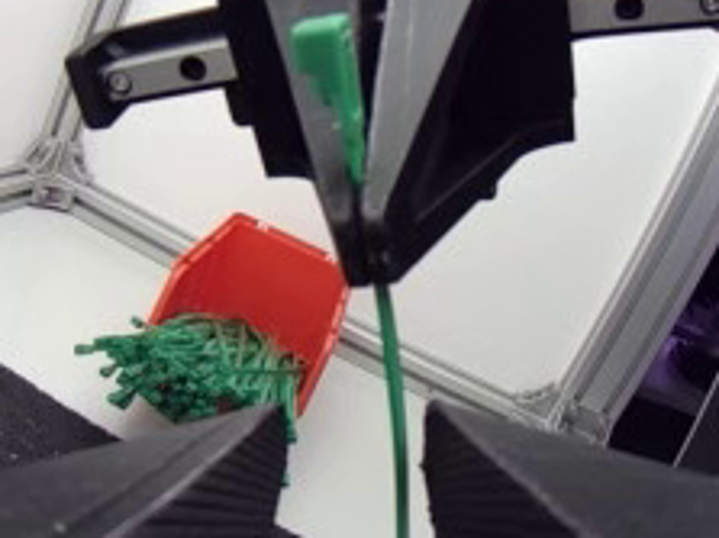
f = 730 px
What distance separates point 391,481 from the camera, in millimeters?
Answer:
I'd estimate 651 millimeters.
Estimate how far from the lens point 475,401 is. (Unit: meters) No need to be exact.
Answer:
Point 475,401 sits about 0.84 meters away.
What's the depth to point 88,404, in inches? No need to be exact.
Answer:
Estimated at 22 inches.
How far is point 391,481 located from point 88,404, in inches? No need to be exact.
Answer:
Looks like 11 inches.
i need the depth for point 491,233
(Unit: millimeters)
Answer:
About 828 millimeters from the camera.
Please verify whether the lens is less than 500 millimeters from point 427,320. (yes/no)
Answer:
no
